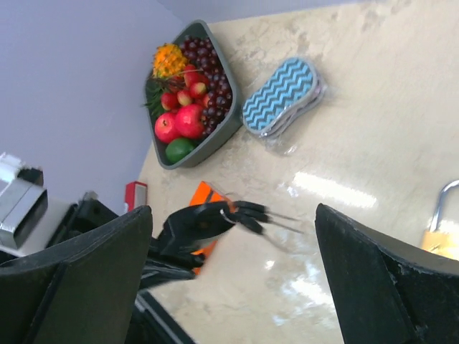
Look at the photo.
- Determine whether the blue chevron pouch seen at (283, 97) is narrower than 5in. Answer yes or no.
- Yes.
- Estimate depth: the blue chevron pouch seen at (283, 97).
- That's 18.8in.
